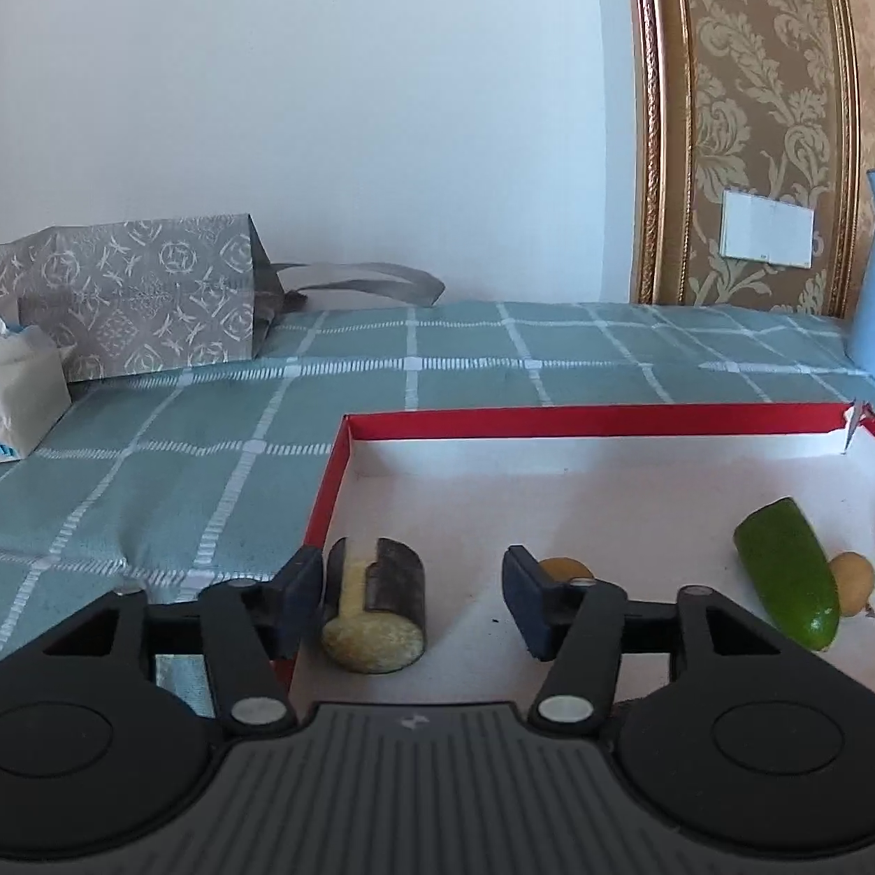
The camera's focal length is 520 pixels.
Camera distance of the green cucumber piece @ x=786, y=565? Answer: about 15.7 centimeters
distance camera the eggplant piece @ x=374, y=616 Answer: about 14.8 centimeters
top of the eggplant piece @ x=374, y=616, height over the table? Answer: about 3.5 centimeters
